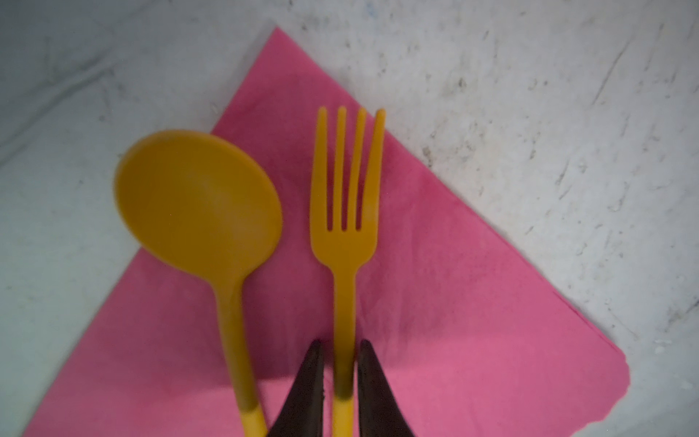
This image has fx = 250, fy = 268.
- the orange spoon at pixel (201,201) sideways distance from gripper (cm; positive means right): -3.7
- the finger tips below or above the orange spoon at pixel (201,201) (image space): below
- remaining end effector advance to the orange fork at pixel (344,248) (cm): 0.8
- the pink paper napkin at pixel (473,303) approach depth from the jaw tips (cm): 1.0
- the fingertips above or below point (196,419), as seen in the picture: above
